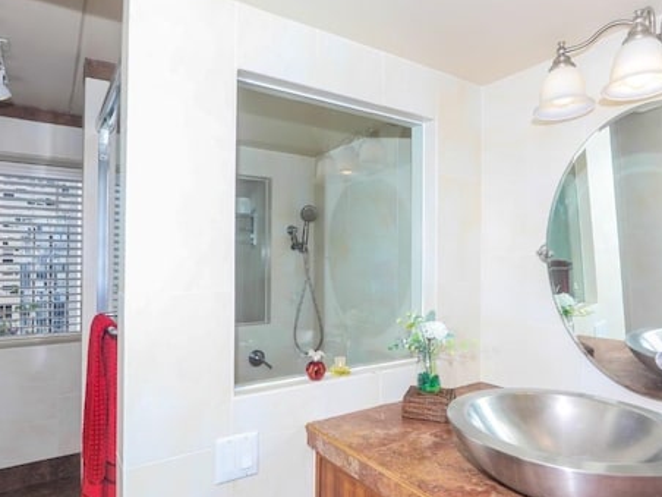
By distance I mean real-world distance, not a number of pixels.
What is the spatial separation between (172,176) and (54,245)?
7.45ft

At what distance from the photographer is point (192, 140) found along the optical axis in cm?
111

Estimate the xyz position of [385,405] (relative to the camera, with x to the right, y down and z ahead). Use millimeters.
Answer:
(186, 535, 1459)

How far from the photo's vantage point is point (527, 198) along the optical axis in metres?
1.61

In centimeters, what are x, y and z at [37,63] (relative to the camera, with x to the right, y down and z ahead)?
(-138, -87, 202)

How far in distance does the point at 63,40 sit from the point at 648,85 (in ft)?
6.95

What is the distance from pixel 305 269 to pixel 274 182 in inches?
17.4

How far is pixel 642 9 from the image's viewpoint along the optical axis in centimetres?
115

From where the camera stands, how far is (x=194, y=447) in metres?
1.10

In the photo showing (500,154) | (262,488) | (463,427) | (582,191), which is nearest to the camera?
(463,427)

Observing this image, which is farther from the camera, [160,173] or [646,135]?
[646,135]

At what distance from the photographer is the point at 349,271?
204 cm

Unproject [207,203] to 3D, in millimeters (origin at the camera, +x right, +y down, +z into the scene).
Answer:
(-329, -120, 1136)

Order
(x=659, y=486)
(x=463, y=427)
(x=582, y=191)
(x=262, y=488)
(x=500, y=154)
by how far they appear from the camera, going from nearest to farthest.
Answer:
(x=659, y=486)
(x=463, y=427)
(x=262, y=488)
(x=582, y=191)
(x=500, y=154)

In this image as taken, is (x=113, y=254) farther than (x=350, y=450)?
Yes

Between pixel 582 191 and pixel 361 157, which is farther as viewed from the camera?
pixel 361 157

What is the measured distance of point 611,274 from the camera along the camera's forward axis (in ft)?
4.53

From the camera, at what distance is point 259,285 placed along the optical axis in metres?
1.70

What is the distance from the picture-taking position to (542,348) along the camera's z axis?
5.08 feet

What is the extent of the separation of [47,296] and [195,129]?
7.66 feet

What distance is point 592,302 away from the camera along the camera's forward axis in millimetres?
1411

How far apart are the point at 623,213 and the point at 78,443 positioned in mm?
3184

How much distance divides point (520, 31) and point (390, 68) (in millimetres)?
420
